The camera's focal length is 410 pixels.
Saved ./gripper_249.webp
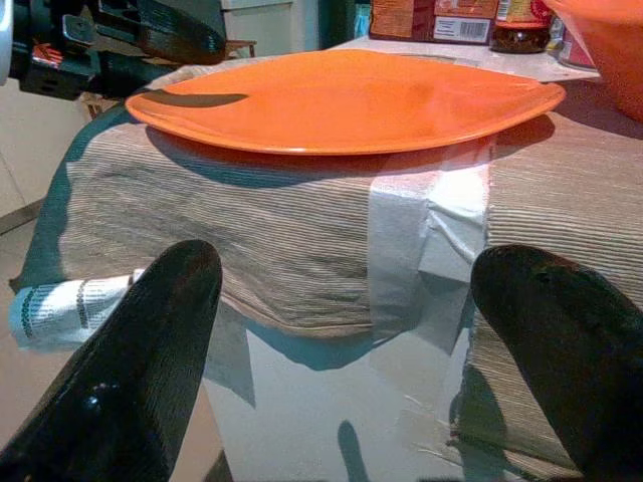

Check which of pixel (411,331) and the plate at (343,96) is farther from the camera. The plate at (343,96)
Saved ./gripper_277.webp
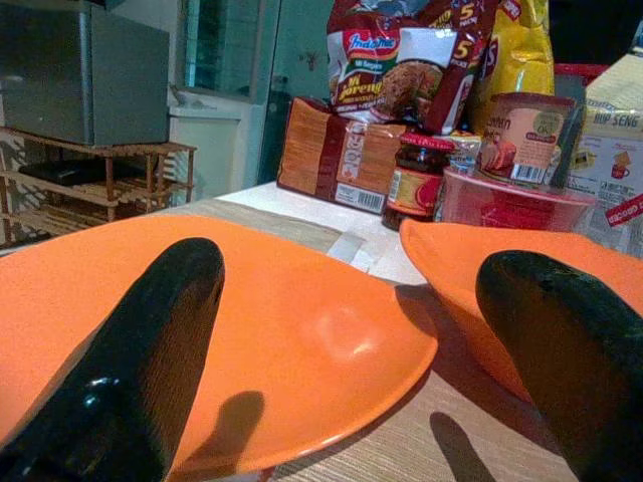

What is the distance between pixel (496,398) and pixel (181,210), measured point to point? Roughly 32.0 centimetres
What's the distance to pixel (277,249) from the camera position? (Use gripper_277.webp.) Roughly 30.3 centimetres
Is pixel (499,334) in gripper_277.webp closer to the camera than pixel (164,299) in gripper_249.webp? No
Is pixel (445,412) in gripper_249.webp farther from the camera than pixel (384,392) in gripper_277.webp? Yes
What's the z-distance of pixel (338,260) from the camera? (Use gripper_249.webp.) Roughly 18.4 centimetres
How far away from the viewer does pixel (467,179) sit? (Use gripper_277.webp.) Roughly 34.4 centimetres
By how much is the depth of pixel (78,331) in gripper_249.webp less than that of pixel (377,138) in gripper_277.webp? 22.9 centimetres
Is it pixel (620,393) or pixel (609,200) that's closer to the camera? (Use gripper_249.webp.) Pixel (620,393)
